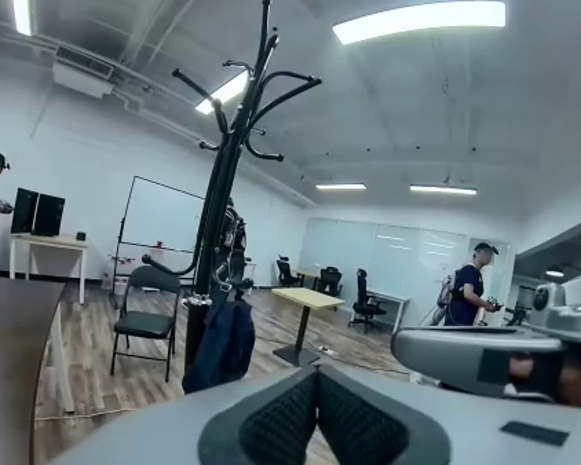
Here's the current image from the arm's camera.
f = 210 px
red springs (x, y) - Not found.
